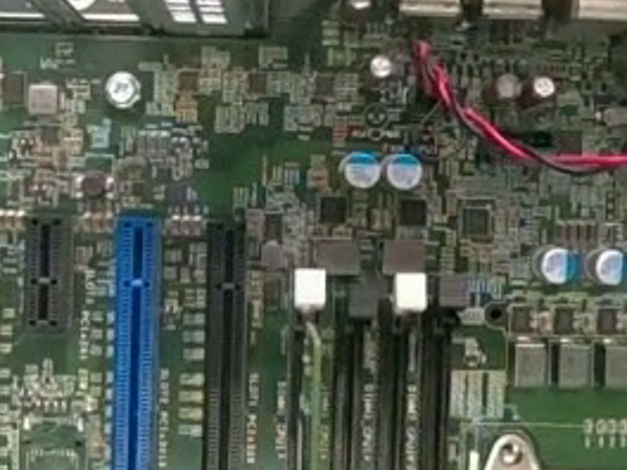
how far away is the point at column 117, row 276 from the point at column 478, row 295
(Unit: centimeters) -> 8.5 centimeters
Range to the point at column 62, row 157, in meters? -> 0.218 meters
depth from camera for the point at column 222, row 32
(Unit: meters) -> 0.217 meters
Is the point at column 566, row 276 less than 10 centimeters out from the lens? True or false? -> false
